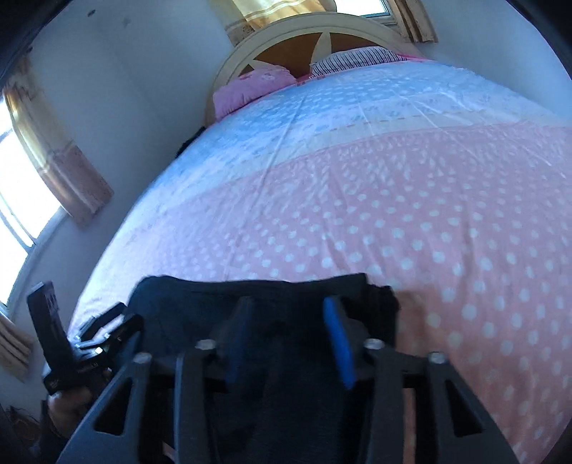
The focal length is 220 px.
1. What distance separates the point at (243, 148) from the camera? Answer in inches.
~20.3 in
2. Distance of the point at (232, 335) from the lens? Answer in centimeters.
~8.8 cm
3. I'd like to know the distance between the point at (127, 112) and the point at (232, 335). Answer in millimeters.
~2297 mm
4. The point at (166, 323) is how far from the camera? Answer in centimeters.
~18.8 cm
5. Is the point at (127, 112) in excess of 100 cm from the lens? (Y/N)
Y
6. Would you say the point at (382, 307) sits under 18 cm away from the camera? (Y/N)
Y
